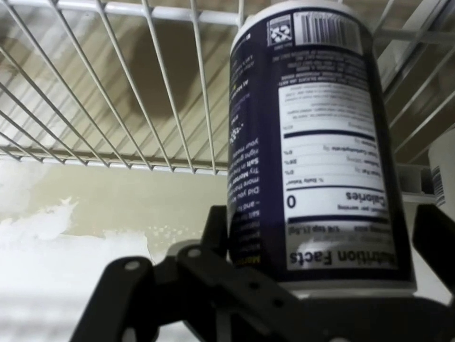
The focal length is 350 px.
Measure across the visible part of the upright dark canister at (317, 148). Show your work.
Actual size ≈ 6.8 cm
Endpoints: (228, 151), (390, 146)
Size in the image = √((390 − 228)² + (151 − 146)²) = 162 px
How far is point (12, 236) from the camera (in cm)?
40.0
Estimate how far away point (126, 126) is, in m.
0.319
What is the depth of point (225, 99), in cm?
26.6
